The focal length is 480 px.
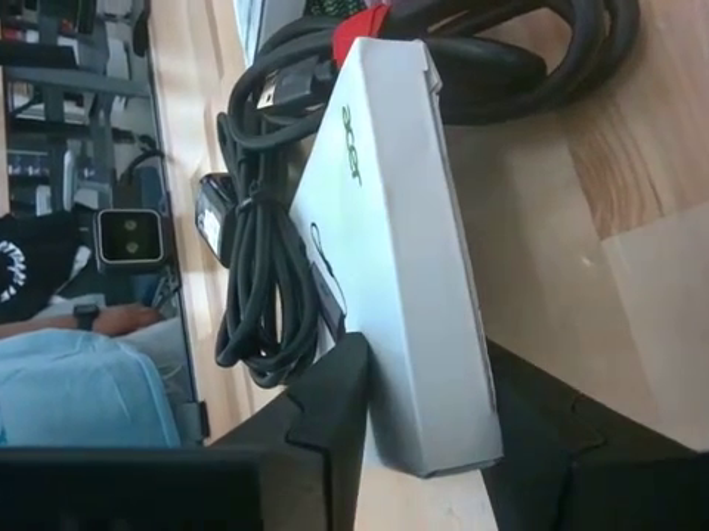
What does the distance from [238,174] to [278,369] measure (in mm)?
85

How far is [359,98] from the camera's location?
9.5cm

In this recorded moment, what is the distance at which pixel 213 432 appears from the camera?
32.7 cm

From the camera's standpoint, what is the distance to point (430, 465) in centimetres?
7.6

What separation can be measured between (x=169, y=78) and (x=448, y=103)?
34.0 cm

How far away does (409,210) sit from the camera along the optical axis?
87 millimetres

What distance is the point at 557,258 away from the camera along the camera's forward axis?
0.375 feet

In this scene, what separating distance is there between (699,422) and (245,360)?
0.109 metres

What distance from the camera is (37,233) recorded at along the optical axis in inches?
79.26

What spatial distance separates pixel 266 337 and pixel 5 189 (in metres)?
3.215

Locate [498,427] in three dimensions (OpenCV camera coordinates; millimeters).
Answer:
(24, 27, 79)

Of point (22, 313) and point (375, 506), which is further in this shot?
point (22, 313)

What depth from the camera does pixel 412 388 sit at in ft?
0.258

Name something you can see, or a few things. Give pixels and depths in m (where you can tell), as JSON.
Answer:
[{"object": "cables", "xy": [259, 280]}, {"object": "white box", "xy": [429, 421], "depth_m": 0.078}]

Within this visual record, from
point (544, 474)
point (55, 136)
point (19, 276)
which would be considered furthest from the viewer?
point (55, 136)

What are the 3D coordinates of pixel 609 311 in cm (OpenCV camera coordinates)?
(5.7, 1.0, 10.5)

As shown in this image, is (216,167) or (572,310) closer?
(572,310)

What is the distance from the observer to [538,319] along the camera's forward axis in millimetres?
119
